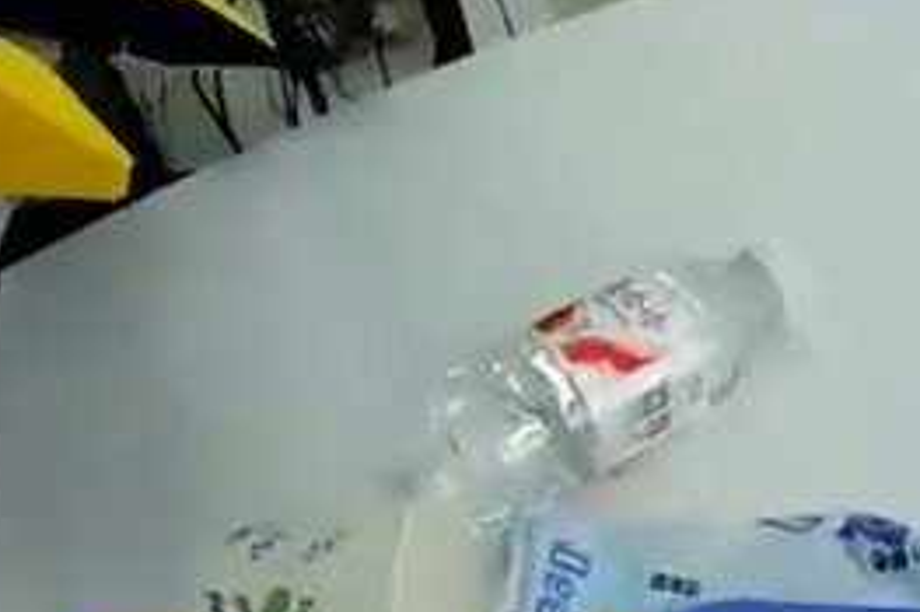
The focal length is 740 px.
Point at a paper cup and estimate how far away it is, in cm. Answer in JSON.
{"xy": [362, 603], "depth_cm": 18.2}
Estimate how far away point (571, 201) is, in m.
0.378
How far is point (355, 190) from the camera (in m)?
0.443
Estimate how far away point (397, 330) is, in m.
0.345
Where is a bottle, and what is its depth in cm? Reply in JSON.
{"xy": [610, 372], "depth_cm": 22.9}
